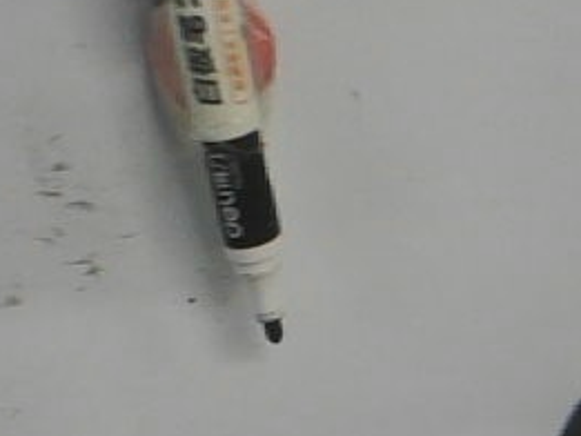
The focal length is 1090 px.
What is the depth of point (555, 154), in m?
0.282
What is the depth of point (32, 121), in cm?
26.9
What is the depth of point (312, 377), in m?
0.302
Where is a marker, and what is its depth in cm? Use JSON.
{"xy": [212, 43], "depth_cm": 24.0}
